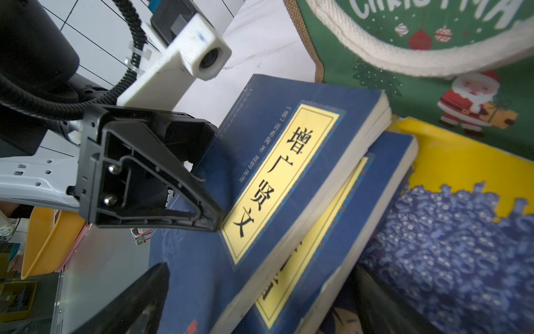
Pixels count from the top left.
Would the gripper's fingertips need to travel 47 mm or less in a straight line to reach the navy book at pixel column 297, row 134?
[A] Yes
[B] No
B
Which should be considered closer to the gripper's fingertips, the yellow title label at pixel column 312, row 122 or the canvas bag at pixel column 445, row 53?
[A] the canvas bag
[B] the yellow title label
B
